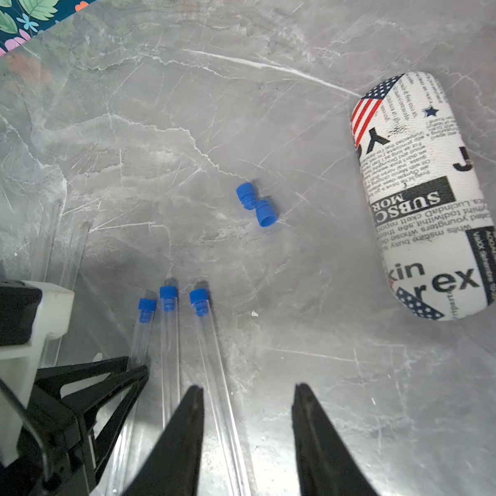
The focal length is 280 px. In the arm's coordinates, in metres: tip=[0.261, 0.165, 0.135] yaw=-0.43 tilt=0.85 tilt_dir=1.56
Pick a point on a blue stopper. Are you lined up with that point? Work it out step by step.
Blue stopper: pixel (245, 191)
Spot straight below the gripper: (311, 365)
Offset right in the picture ≈ -0.046 m
Offset up in the picture ≈ 0.132 m
Picture right, in the arm's axes = (cos(yaw), sin(yaw)) = (cos(-0.43), sin(-0.43)) = (0.909, -0.417)
Picture up, in the arm's axes = (-sin(yaw), cos(yaw)) = (0.417, 0.909)
Move = offset right · picture right + offset up · picture up = -0.046 · (0.909, -0.417) + 0.132 · (0.417, 0.909) = (0.013, 0.139) m
Goal = tip + move = (0.261, 0.165) + (0.013, 0.139) = (0.274, 0.304) m
Length of the move = √(0.013² + 0.139²) = 0.140 m
Lined up (within 0.02 m)? 0.140 ≥ 0.02, so no
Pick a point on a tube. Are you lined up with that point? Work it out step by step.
Tube: pixel (203, 321)
Spot straight below the gripper: (311, 365)
Offset right in the picture ≈ -0.092 m
Offset up in the picture ≈ 0.029 m
Picture right, in the arm's axes = (cos(yaw), sin(yaw)) = (cos(-0.43), sin(-0.43)) = (0.909, -0.417)
Picture up, in the arm's axes = (-sin(yaw), cos(yaw)) = (0.417, 0.909)
Move = offset right · picture right + offset up · picture up = -0.092 · (0.909, -0.417) + 0.029 · (0.417, 0.909) = (-0.072, 0.065) m
Goal = tip + move = (0.261, 0.165) + (-0.072, 0.065) = (0.189, 0.230) m
Length of the move = √((-0.072)² + 0.065²) = 0.097 m
Lined up (within 0.02 m)? 0.097 ≥ 0.02, so no
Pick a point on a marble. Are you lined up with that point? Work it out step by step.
Marble: pixel (159, 102)
Spot straight below the gripper: (311, 365)
Offset right in the picture ≈ -0.164 m
Offset up in the picture ≈ 0.272 m
Picture right, in the arm's axes = (cos(yaw), sin(yaw)) = (cos(-0.43), sin(-0.43)) = (0.909, -0.417)
Picture up, in the arm's axes = (-sin(yaw), cos(yaw)) = (0.417, 0.909)
Move = offset right · picture right + offset up · picture up = -0.164 · (0.909, -0.417) + 0.272 · (0.417, 0.909) = (-0.036, 0.316) m
Goal = tip + move = (0.261, 0.165) + (-0.036, 0.316) = (0.225, 0.481) m
Length of the move = √((-0.036)² + 0.316²) = 0.318 m
Lined up (within 0.02 m)? 0.318 ≥ 0.02, so no
